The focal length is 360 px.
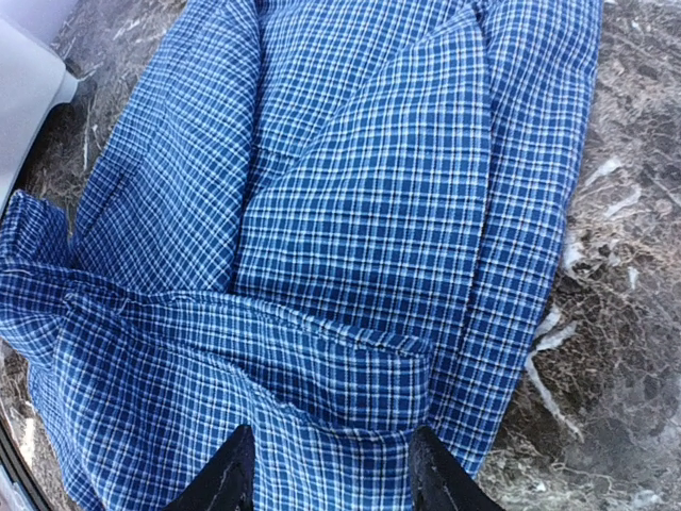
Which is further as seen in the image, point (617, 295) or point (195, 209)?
point (195, 209)

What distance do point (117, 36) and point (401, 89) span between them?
34.1 centimetres

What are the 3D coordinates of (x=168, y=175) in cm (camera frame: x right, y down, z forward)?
(-9.5, -4.7, 19.6)

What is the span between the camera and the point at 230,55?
0.593 feet

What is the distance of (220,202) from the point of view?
0.169 m

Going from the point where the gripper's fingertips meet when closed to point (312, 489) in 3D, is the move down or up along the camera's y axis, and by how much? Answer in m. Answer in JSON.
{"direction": "down", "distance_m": 0.033}

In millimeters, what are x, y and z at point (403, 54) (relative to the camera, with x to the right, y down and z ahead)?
(33, -91, 145)

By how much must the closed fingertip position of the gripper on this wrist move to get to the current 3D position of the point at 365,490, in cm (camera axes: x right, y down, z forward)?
(1.2, 2.9, 1.5)

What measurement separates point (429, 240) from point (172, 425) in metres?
0.137

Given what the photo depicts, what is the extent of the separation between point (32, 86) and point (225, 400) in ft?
1.177

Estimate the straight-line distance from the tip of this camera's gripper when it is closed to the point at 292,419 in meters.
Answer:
0.029

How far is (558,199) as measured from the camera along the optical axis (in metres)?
0.119

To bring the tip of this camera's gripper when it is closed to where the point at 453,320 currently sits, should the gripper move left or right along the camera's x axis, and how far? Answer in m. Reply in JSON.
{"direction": "right", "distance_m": 0.045}

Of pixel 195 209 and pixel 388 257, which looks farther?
pixel 195 209

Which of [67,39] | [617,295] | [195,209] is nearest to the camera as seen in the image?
[617,295]

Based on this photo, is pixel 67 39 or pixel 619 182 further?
pixel 67 39

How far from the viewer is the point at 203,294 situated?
6.16 inches

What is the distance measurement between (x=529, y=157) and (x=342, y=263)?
0.290ft

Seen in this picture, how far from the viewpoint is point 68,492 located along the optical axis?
0.139 metres

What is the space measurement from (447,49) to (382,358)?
12.8cm

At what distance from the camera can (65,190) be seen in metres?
0.270

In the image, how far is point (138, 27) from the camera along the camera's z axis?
27.9 centimetres

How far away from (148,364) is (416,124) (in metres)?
0.157

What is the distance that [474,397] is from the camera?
0.124m

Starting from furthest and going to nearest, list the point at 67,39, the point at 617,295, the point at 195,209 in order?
the point at 67,39 → the point at 195,209 → the point at 617,295

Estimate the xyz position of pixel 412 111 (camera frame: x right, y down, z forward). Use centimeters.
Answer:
(3.3, -5.9, 13.7)

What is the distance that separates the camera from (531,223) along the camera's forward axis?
0.404 ft
